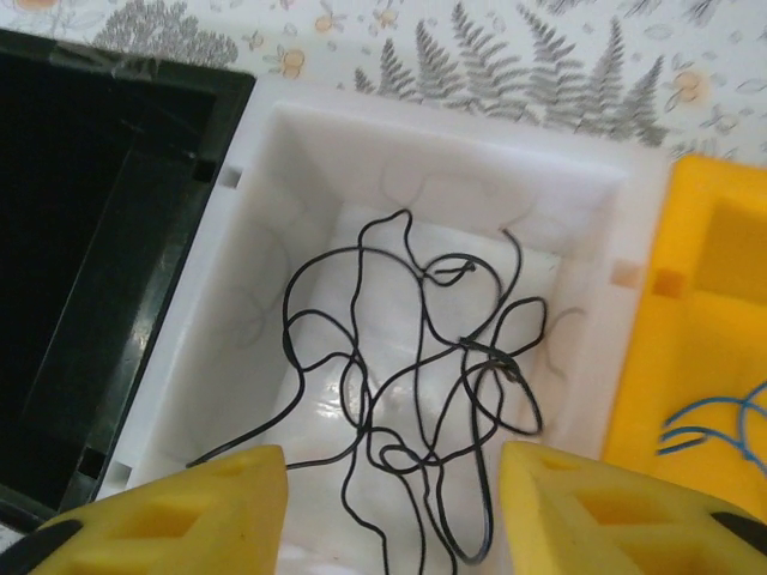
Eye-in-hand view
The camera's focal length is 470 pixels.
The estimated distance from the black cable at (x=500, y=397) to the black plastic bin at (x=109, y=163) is 21.5 cm.
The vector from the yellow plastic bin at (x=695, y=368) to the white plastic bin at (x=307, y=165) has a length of 16.2 cm.
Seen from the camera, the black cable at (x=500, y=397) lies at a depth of 18.3 cm.
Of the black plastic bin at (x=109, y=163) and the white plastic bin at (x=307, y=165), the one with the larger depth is the black plastic bin.
